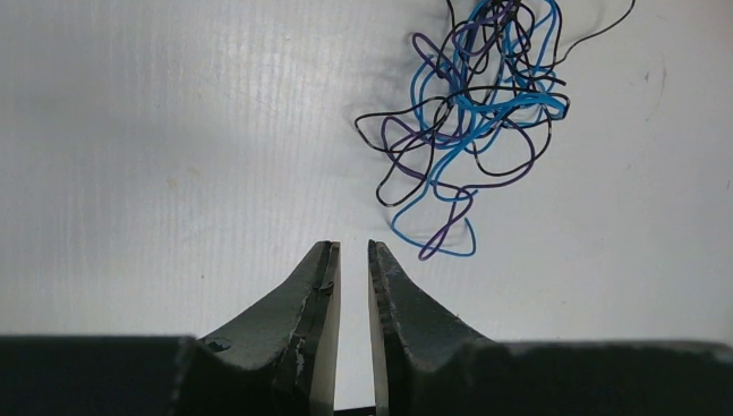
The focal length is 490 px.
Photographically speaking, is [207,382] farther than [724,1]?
No

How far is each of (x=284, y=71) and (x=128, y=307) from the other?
0.440ft

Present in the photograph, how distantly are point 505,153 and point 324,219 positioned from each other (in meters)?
0.11

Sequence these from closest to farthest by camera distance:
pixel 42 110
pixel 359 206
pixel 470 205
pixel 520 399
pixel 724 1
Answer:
pixel 520 399 → pixel 42 110 → pixel 359 206 → pixel 470 205 → pixel 724 1

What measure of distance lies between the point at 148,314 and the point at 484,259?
19.3 centimetres

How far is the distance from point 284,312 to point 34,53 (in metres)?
0.17

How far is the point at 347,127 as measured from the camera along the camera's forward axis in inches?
9.66

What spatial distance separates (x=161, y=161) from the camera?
217mm

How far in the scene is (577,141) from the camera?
30.6 centimetres

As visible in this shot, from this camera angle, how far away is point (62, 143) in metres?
0.20

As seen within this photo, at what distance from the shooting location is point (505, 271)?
31.9 centimetres

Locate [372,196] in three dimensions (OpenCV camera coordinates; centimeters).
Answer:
(0.3, -0.6, 26.4)

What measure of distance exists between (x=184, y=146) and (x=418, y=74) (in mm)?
120

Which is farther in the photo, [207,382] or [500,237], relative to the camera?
[500,237]

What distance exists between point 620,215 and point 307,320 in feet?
1.04

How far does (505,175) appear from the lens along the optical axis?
0.29 metres

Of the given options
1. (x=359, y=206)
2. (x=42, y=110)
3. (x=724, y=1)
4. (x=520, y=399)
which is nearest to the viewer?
(x=520, y=399)

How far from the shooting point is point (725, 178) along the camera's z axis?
37.6 cm

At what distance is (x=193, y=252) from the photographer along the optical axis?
0.24 m

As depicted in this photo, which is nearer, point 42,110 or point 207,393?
point 207,393

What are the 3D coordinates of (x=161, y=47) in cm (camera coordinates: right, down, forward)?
(-8.6, -6.8, 20.2)

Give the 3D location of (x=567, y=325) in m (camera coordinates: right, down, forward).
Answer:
(0.145, 0.085, 0.359)

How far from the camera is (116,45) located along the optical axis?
0.20m
